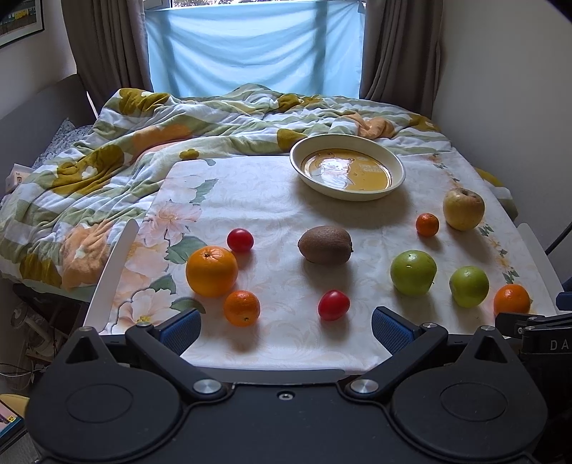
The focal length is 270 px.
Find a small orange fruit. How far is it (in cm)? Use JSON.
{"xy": [211, 271], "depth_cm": 25.8}
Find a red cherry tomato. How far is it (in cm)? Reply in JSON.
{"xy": [334, 303], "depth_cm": 25.7}
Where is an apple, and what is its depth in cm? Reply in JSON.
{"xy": [463, 207], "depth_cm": 32.0}
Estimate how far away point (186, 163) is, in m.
0.470
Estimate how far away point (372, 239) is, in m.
0.341
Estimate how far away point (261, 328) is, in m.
0.262
